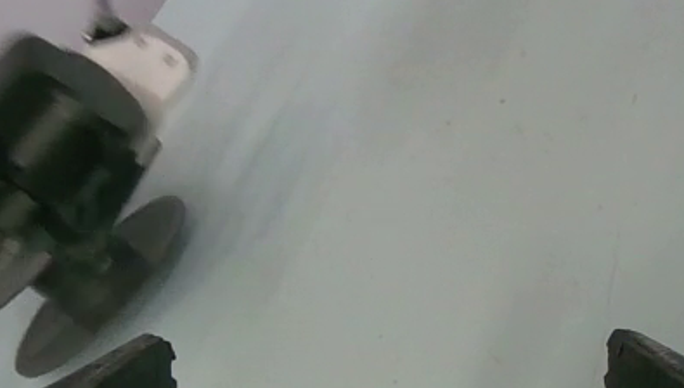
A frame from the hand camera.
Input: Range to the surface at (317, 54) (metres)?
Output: 0.759 metres.
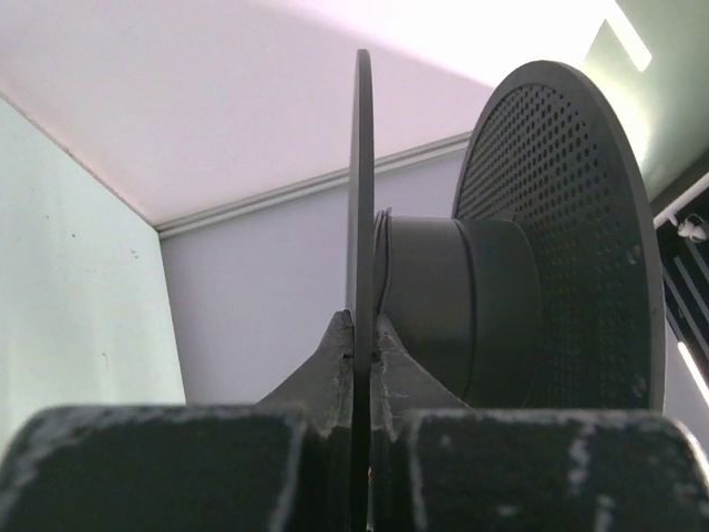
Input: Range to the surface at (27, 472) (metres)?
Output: 0.032 metres.
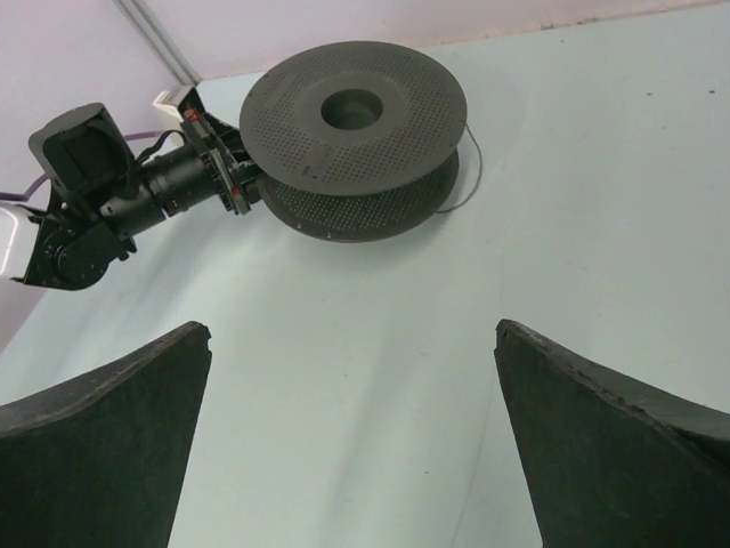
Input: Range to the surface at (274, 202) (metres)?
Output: 0.449 metres.
